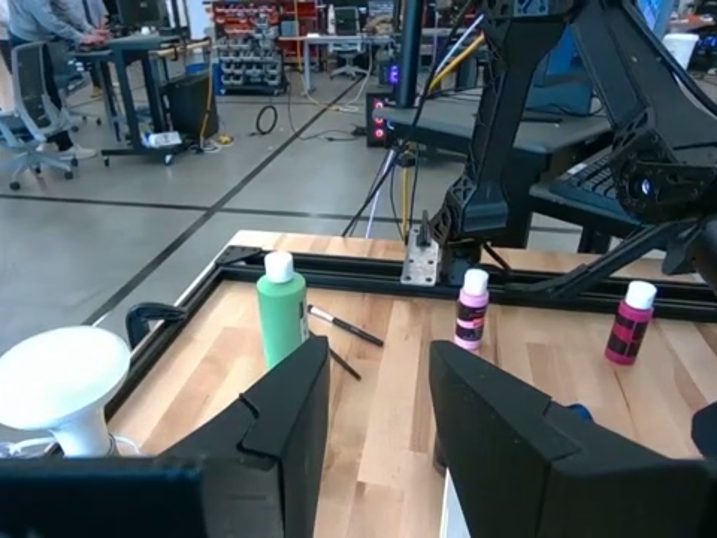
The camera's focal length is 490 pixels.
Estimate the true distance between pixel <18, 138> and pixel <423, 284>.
3.8 metres
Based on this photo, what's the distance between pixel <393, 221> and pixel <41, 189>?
2.5 metres
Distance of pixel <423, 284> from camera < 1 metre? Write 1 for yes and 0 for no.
1
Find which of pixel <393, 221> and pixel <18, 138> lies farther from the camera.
pixel <18, 138>
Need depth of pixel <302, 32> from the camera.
5.5 metres
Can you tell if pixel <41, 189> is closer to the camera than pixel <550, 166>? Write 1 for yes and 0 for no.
0
